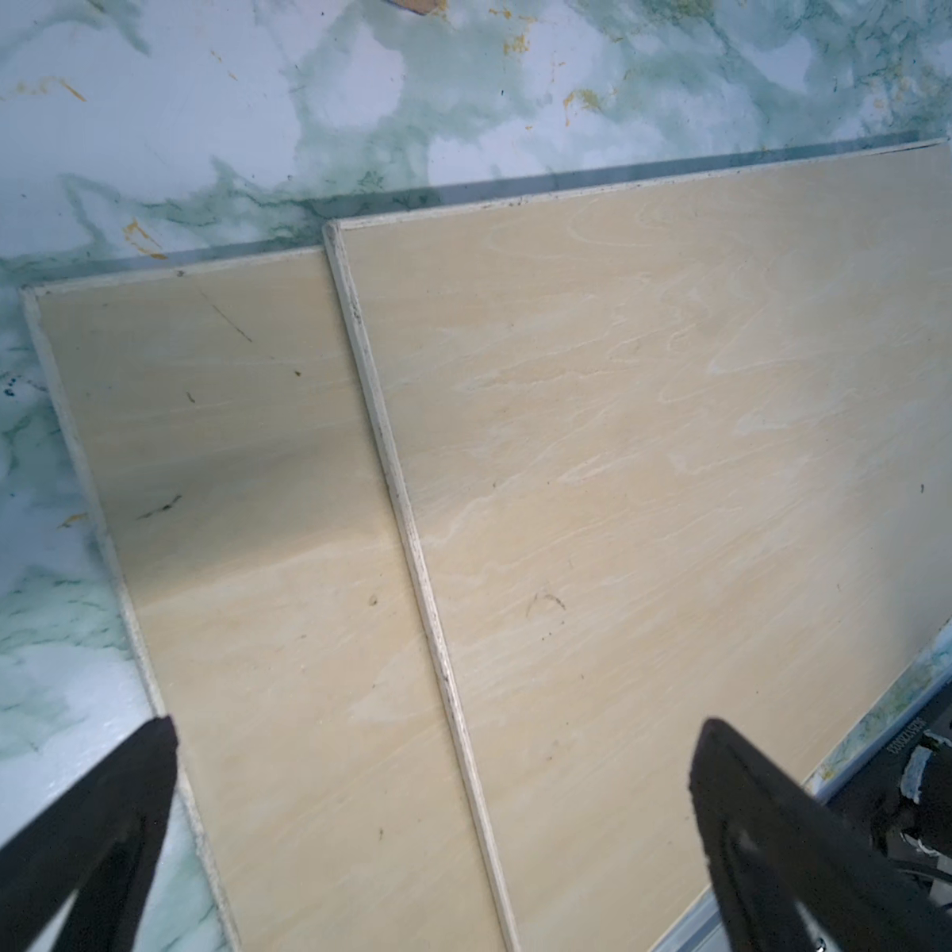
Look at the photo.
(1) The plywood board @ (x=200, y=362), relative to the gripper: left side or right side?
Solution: left
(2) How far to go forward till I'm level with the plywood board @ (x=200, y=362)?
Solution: 3.4 in
